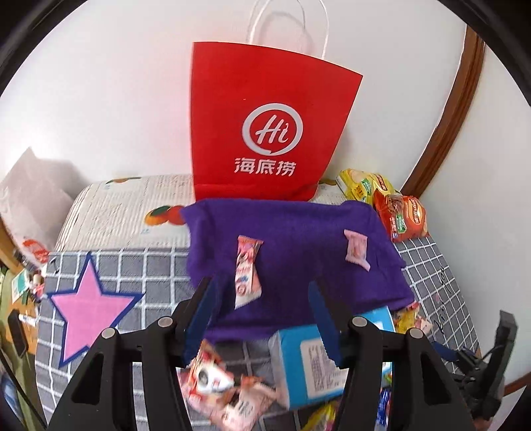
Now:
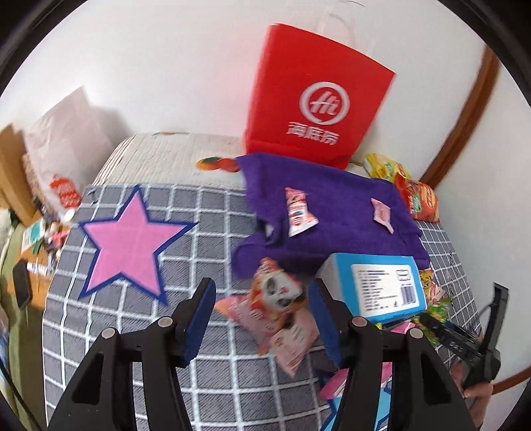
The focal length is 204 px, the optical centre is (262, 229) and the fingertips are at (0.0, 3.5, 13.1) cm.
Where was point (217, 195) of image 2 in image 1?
[162, 259]
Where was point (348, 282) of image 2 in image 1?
[296, 364]
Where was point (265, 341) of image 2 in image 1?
[212, 415]
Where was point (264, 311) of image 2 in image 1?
[202, 397]
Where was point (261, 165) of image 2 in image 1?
[206, 217]
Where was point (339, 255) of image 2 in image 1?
[285, 335]
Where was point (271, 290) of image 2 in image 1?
[205, 381]
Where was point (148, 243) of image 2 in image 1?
[104, 316]
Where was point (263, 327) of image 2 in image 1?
[205, 407]
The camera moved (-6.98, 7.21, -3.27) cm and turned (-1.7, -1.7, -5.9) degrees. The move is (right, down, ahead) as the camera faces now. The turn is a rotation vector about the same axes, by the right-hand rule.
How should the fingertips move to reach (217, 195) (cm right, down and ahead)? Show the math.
Match in image 1: (162, 259)
Lens distortion: too large to triangulate
Estimated depth ≈ 30.6 cm
Right of the camera ≈ -6.9 cm
Down from the camera ≈ -5.3 cm
From the fingertips = (right, down, depth) - fingertips = (-6.9, -5.3, 30.6) - (0.0, 3.5, 13.1) = (-6.9, -8.8, 17.5) cm
Is that point where the fingertips would close? no
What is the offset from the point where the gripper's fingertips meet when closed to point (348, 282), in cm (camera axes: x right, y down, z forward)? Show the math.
Match in image 1: (296, 364)
Lens distortion: too large to triangulate
Estimated depth ≈ 20.1 cm
Right of the camera ≈ 9.4 cm
Down from the camera ≈ 5.7 cm
From the fingertips = (right, down, depth) - fingertips = (9.4, 5.7, 20.1) - (0.0, 3.5, 13.1) = (9.4, 2.2, 7.0) cm
Is that point where the fingertips would close? no
